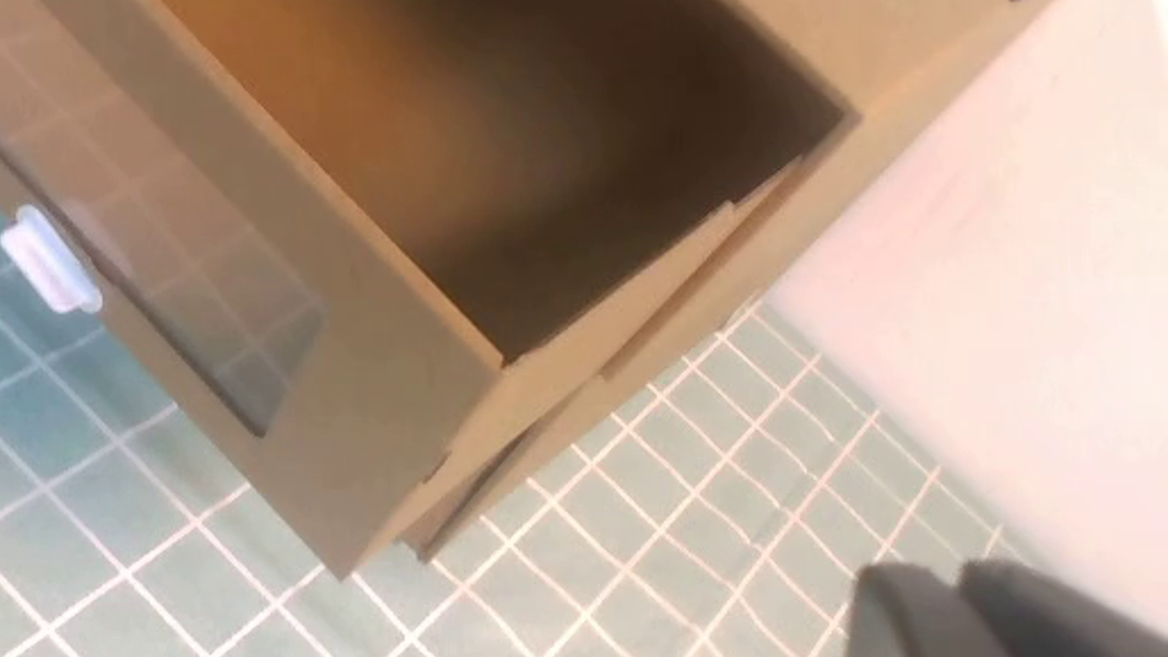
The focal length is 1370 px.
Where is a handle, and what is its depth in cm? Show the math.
Position in the image: (53, 267)
Opposite edges: (16, 221), (87, 313)
Span in the image = sqrt((87 - 16)^2 + (313 - 221)^2) = 116 px
Actual span: about 3.5 cm
Depth = focal length * actual span / span in the image = 1370 * 3.5 / 116 = 41.3 cm
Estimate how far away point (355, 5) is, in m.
0.58
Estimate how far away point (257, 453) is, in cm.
42.0
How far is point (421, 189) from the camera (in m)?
0.54
